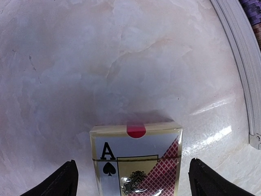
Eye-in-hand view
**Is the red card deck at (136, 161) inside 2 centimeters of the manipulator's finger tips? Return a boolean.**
True

